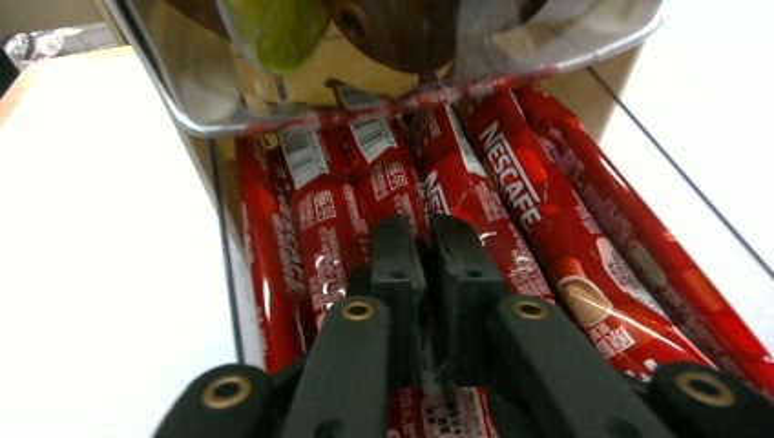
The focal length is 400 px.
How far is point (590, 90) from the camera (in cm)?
12.6
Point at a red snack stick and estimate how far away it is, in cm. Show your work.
Location: (665, 267)
Endpoints: (627, 259), (665, 228)
Apparent span = √((665 - 627)² + (259 - 228)²) = 49 px
Actual span ≈ 1.2 cm
Depth = focal length · actual span / apparent span = 400 · 1.2 / 49 = 9.8 cm
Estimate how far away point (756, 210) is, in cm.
19.3
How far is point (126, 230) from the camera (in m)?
0.21
